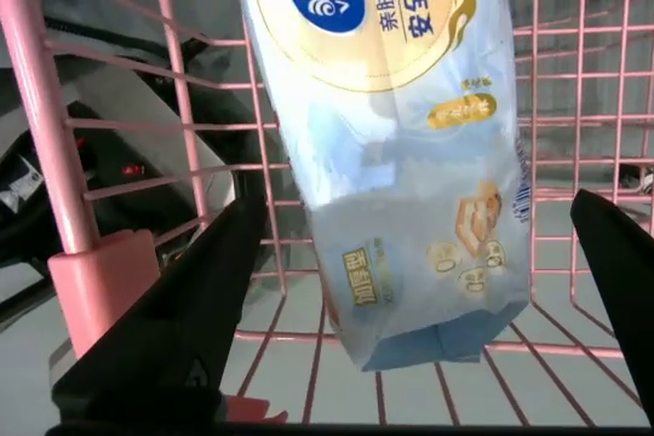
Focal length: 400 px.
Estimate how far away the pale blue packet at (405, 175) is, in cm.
12.9
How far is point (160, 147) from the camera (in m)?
0.62
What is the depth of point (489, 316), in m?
0.13
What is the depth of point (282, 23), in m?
0.12
